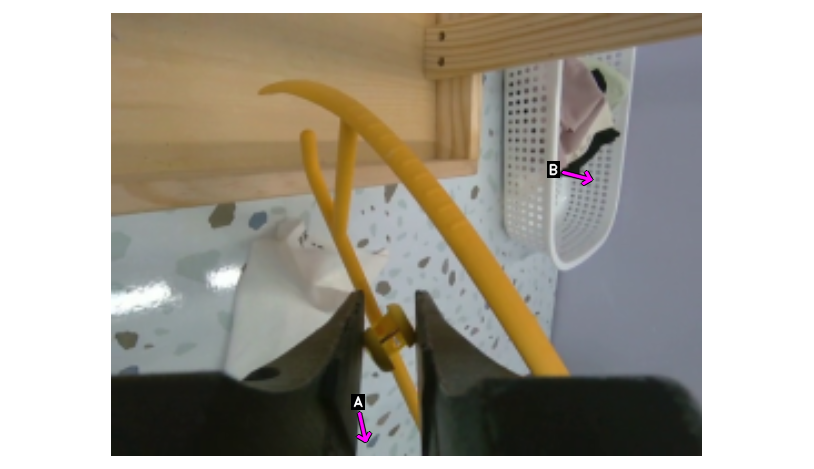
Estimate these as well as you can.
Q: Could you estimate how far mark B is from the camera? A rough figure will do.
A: ~60 cm
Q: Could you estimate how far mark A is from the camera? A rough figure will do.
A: ~40 cm
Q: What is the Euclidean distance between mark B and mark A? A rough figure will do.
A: ~52 cm
